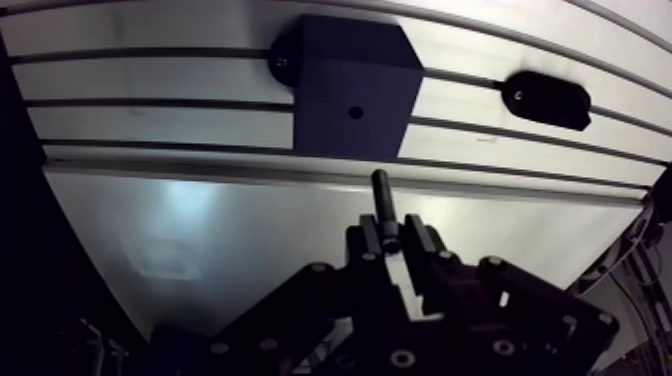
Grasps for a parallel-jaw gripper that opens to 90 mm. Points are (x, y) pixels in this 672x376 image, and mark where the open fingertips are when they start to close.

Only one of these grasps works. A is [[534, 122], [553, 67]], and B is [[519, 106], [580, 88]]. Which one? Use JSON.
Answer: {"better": "A", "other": "slips"}

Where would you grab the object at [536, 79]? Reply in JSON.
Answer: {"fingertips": [[542, 125], [560, 65]]}

